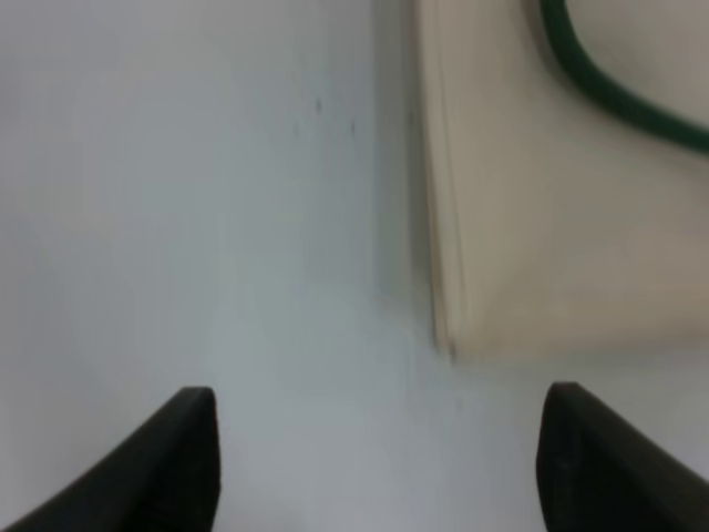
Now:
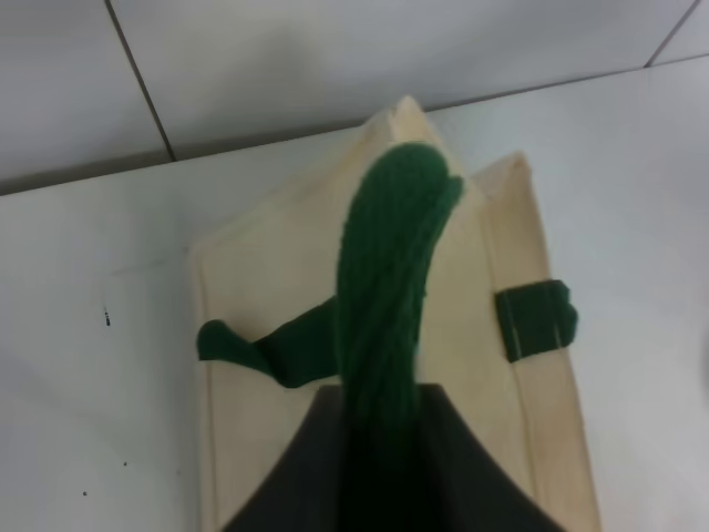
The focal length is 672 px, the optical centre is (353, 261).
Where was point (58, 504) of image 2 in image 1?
[286, 16]
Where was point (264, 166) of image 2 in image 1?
out of view
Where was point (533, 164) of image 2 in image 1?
out of view
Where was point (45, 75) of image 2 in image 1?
out of view
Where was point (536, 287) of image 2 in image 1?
out of view
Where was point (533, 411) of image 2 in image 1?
out of view
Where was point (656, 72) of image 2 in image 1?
out of view
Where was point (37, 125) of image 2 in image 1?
out of view
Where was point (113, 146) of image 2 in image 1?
out of view
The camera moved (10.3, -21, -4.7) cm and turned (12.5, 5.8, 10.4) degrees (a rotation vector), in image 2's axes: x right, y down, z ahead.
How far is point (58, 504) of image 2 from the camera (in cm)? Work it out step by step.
Match in image 1: (286, 16)
Lens distortion: small
With the camera's turn undone = (286, 16) rotated by (-12.5, -5.8, -10.4) degrees = (193, 190)
Parallax in y = 190 − 504 = -314 px
Pixels from centre = 190 − 261 = -71 px
Depth = (focal length × move down − pixels from centre × move ahead) ÷ parallax = (672 × (-21) − (-71) × (-4.7)) ÷ (-314) = (-14112 − 333.7) ÷ (-314) = -14445.7 ÷ (-314) = 46.0 cm
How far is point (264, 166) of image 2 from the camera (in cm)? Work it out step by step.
Match in image 1: out of view, so can't triangulate
Estimated depth ≈ 54.6 cm
